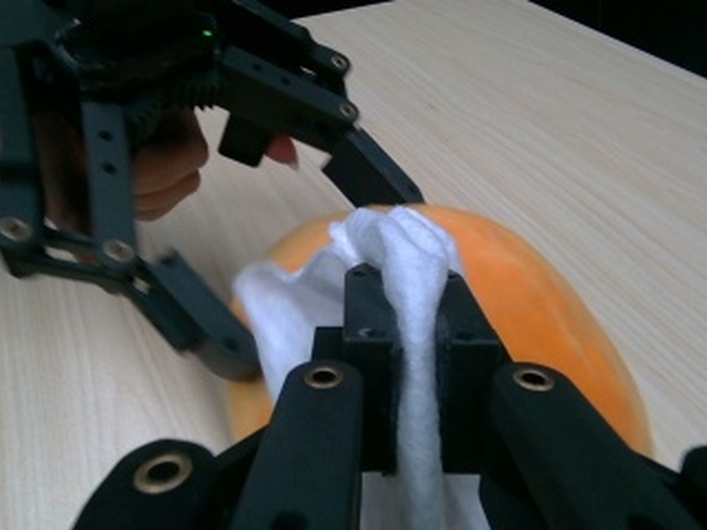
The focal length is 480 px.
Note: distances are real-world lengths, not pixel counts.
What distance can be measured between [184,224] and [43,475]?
15.2cm

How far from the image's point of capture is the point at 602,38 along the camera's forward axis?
19.64 inches

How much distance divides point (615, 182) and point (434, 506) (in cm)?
31.6

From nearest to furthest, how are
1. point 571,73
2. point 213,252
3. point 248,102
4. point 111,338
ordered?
point 248,102 → point 111,338 → point 213,252 → point 571,73

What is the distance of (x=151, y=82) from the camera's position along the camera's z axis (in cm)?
15.0

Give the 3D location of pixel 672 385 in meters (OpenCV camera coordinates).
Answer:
(0.147, 0.055, 0.220)

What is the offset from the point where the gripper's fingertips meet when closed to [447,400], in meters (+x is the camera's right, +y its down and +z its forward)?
(0.007, 0.015, -0.036)

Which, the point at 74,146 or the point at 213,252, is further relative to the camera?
the point at 213,252

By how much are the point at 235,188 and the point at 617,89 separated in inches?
13.53

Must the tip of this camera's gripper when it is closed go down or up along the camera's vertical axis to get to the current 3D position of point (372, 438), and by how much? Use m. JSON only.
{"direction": "down", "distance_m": 0.021}

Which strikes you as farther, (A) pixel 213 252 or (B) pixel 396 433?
(A) pixel 213 252

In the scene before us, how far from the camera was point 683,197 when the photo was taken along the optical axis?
31.7 centimetres

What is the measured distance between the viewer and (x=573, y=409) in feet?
0.204

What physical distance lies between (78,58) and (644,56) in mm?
517

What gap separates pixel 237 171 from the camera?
0.329 meters

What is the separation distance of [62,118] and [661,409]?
0.258 metres

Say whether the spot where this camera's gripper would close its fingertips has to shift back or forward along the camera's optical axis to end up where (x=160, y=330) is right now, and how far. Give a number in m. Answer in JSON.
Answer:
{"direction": "forward", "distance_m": 0.018}

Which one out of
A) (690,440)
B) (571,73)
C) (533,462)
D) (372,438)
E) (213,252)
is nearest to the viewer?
(533,462)

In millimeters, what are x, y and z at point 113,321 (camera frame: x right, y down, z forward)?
(-120, 28, 240)

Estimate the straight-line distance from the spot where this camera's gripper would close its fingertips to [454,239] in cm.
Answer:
2.3

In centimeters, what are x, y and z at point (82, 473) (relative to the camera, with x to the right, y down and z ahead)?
(-10.7, 8.3, 18.8)

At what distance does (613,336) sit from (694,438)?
0.177 feet

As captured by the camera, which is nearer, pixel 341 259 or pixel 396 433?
pixel 396 433

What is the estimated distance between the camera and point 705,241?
0.287 meters

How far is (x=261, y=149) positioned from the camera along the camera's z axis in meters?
0.199

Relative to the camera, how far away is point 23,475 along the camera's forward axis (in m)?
0.187

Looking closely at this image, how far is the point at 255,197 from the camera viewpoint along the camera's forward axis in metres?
0.310
